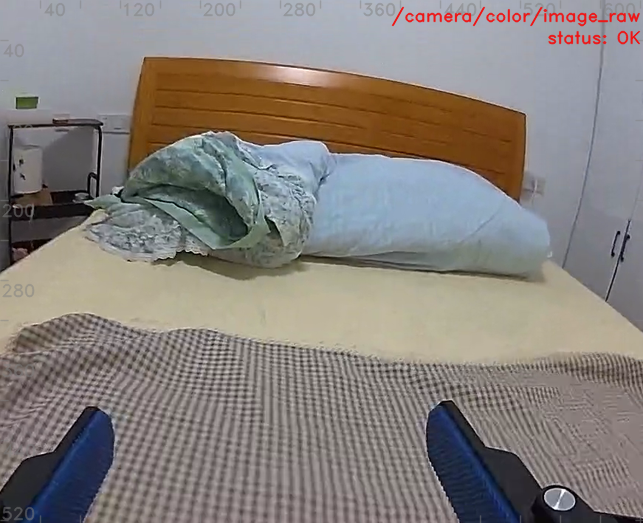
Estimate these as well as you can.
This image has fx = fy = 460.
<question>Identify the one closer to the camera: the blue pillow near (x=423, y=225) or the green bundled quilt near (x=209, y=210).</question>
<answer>The green bundled quilt.</answer>
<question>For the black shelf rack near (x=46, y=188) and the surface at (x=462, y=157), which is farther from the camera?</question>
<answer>The surface at (x=462, y=157).</answer>
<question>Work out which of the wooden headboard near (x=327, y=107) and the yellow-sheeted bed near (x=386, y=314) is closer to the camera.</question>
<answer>The yellow-sheeted bed.</answer>
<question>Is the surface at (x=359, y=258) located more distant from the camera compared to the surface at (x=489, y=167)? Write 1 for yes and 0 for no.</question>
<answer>0</answer>
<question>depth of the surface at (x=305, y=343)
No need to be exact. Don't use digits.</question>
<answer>Eighty-one centimetres.</answer>
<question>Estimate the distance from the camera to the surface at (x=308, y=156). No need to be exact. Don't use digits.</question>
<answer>One hundred twenty-five centimetres.</answer>
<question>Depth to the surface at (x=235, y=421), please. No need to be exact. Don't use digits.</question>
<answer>Fifty-six centimetres.</answer>
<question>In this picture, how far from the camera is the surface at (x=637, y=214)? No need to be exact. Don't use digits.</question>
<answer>One hundred sixty-three centimetres.</answer>
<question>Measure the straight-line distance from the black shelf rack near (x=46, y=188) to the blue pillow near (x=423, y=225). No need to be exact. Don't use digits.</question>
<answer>One hundred forty-six centimetres.</answer>
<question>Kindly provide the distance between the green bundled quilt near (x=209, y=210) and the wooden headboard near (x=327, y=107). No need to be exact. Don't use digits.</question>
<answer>Ninety-four centimetres.</answer>
